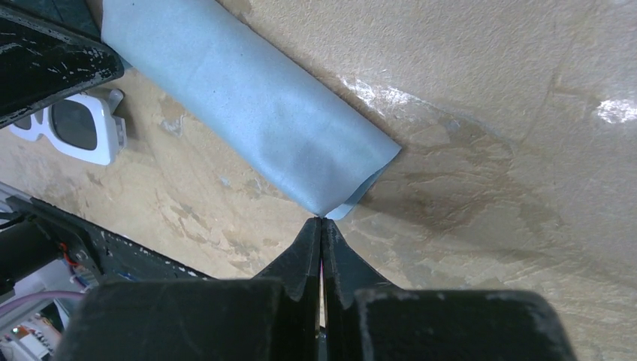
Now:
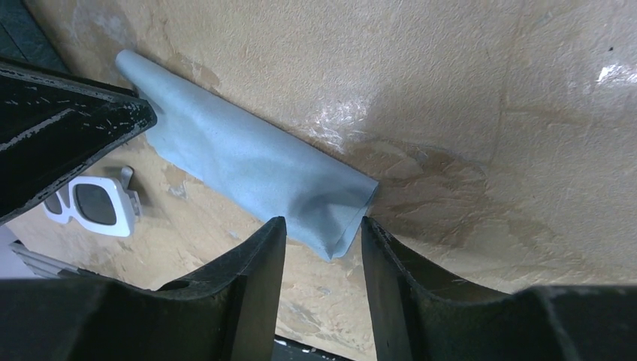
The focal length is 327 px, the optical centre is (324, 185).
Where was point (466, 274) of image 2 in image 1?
[463, 253]
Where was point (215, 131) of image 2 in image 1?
[237, 62]
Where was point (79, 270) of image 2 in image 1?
[32, 199]
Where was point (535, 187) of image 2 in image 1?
[558, 174]
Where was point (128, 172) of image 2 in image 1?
[118, 96]
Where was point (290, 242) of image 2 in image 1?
[287, 197]
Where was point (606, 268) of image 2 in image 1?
[602, 261]
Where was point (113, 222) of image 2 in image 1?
[92, 147]
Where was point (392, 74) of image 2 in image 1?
[447, 32]
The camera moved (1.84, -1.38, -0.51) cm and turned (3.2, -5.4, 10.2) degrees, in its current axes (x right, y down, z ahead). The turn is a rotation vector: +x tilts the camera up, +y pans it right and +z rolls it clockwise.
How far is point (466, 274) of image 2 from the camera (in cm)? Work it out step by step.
In image 1: (463, 253)
Lens distortion: small
With the camera's turn undone = (463, 253) rotated by (-3.2, 5.4, -10.2) degrees = (515, 246)
Shift in x = 515 - 466 = 49 px
Pixels from centre = 515 - 324 = 191 px
Depth = (focal length * move right - pixels from centre * move ahead) / shift = (327 * 1.84 - 191 * (-0.51)) / 49 = (601.68 - (-97.41)) / 49 = 699.09 / 49 = 14.3 cm
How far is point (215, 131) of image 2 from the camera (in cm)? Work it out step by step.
In image 1: (237, 62)
Lens distortion: small
With the camera's turn undone = (237, 62) rotated by (-3.2, 5.4, -10.2) degrees = (253, 99)
Shift in x = 253 - 215 = 38 px
Pixels from centre = 253 - 324 = -71 px
Depth = (focal length * move right - pixels from centre * move ahead) / shift = (327 * 1.84 - (-71) * (-0.51)) / 38 = (601.68 - 36.21) / 38 = 565.47 / 38 = 14.9 cm
